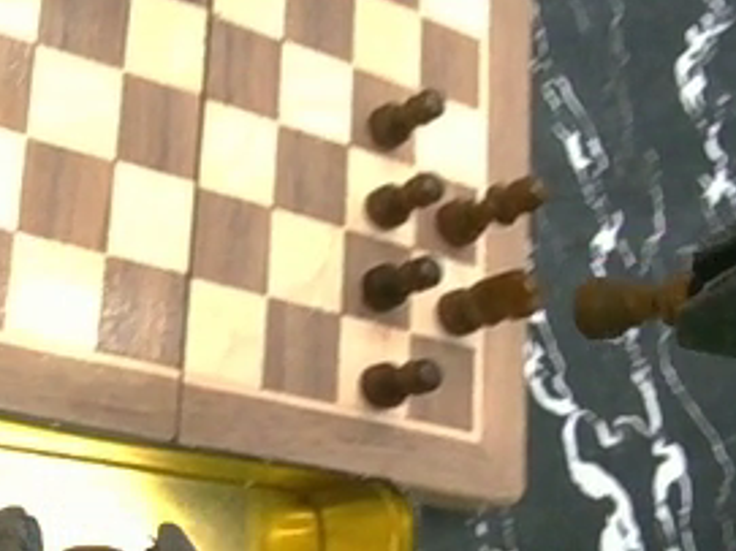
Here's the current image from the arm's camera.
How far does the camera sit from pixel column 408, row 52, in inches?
17.7 in

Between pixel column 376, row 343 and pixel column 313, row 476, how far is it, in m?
0.058 m

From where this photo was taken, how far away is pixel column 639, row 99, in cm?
56.6 cm

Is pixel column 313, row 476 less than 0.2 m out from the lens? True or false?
false

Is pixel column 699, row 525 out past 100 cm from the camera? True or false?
false

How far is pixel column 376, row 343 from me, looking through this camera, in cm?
40.7 cm

